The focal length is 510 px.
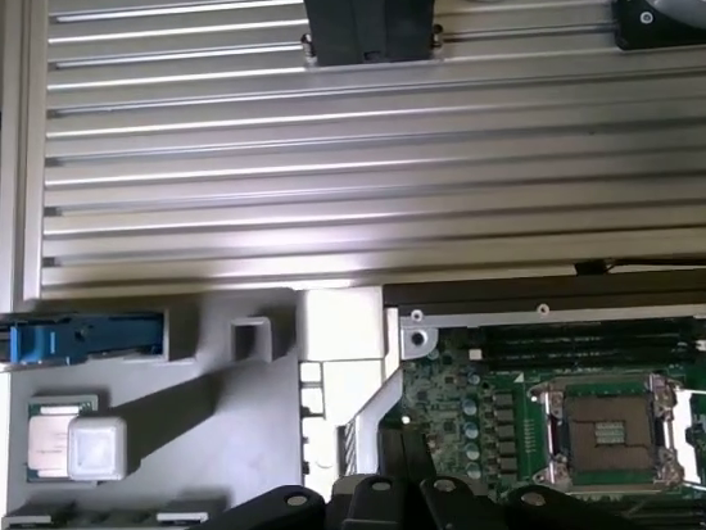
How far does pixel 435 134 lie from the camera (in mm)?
378

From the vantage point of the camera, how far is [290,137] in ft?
1.271

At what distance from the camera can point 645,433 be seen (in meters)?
0.331

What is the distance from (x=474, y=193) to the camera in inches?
14.70

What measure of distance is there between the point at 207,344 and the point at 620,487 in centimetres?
30.2

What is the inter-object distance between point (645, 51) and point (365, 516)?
41.0cm

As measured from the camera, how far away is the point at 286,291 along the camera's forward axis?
37.7 centimetres

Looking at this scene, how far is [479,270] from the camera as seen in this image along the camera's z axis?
369mm

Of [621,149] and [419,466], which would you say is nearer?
[419,466]

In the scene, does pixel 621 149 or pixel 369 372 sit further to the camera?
pixel 621 149

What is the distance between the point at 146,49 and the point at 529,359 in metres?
0.377

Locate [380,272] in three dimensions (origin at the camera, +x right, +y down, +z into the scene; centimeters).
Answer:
(2.1, 0.6, 37.4)

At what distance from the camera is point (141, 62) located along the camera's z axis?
404 mm

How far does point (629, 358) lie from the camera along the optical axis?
0.334m

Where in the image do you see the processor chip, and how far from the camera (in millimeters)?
[45,433], 365 millimeters

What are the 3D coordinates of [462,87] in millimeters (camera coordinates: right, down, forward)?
(84, -135, 379)

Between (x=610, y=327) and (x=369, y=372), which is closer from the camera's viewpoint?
(x=369, y=372)

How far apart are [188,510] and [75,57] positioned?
14.33 inches
